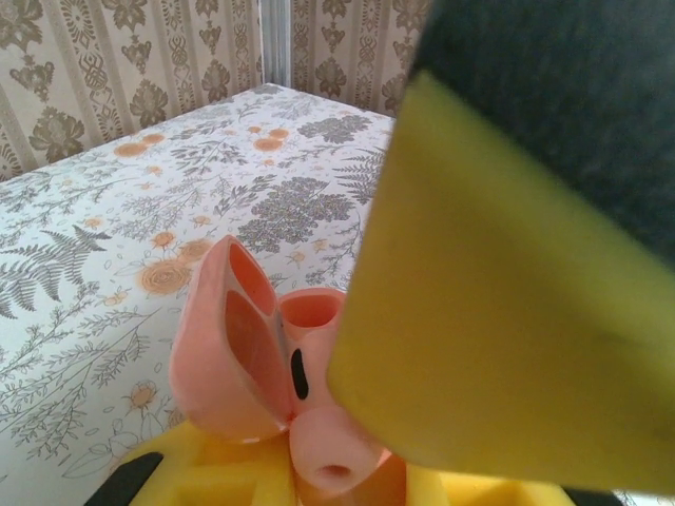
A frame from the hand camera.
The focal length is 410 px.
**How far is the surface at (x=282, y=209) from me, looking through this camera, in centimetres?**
Roughly 46.2 centimetres from the viewpoint.

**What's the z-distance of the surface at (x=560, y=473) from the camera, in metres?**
That's 0.034 metres.

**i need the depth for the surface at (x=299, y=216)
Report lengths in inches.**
I'd estimate 17.9 inches.

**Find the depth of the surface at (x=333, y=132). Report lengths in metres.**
Maybe 0.632 metres.

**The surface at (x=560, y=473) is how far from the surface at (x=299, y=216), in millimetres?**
428 millimetres

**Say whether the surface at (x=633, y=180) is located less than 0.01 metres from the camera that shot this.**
No

